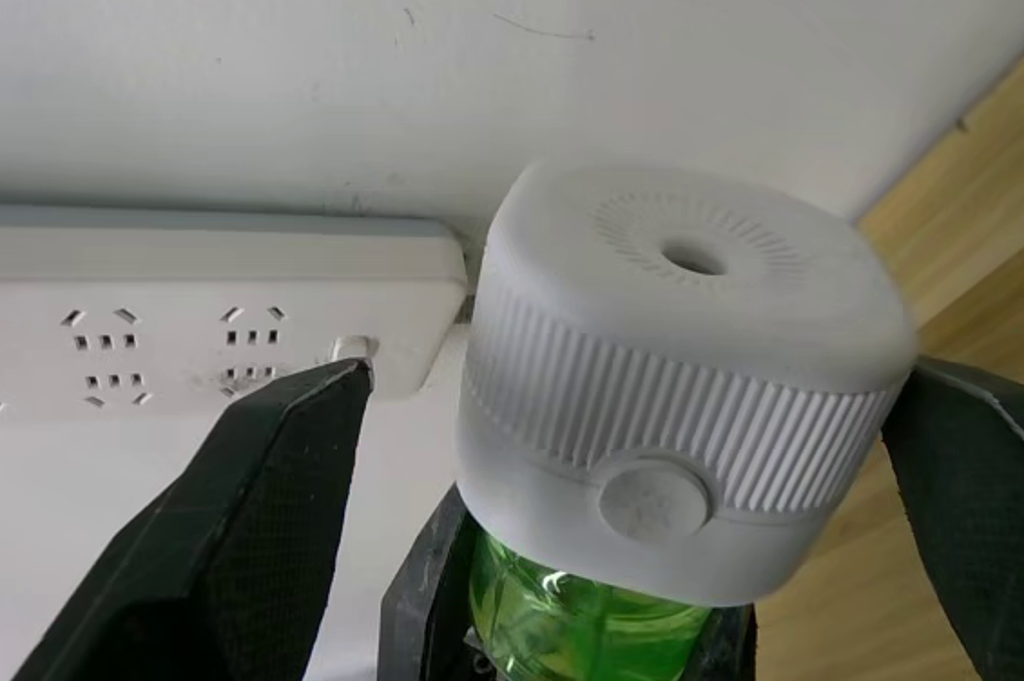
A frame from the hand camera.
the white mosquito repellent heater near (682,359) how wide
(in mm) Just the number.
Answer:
52
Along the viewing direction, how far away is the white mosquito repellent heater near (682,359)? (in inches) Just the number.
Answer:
3.0
